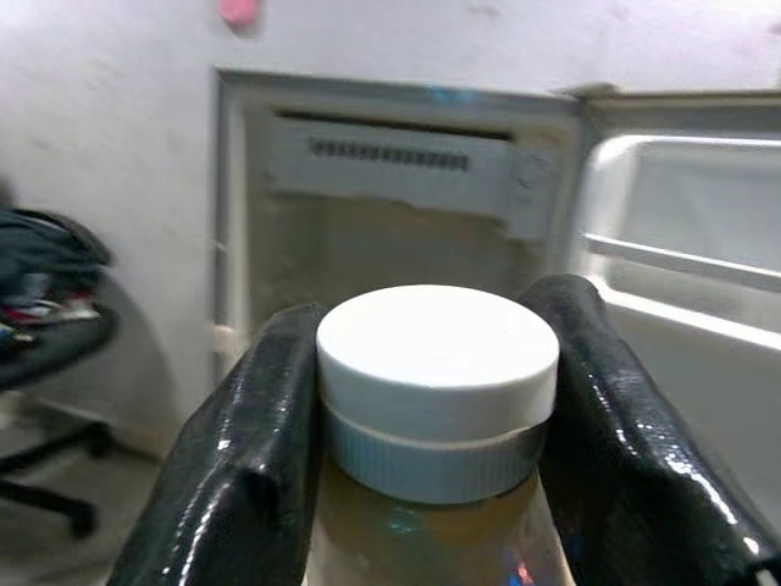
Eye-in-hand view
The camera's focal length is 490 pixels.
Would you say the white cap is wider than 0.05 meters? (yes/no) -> No.
